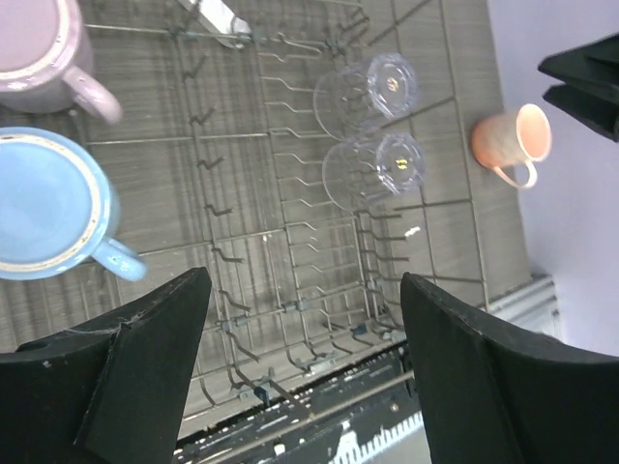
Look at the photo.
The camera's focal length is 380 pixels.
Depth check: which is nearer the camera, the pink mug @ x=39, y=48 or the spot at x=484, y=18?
pink mug @ x=39, y=48
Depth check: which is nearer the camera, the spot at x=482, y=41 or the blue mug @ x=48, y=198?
blue mug @ x=48, y=198
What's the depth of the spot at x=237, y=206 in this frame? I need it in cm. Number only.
44.3
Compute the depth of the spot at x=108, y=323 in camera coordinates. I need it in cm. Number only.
8.9
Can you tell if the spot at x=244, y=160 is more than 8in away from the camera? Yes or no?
yes
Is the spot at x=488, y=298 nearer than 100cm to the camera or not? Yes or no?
yes
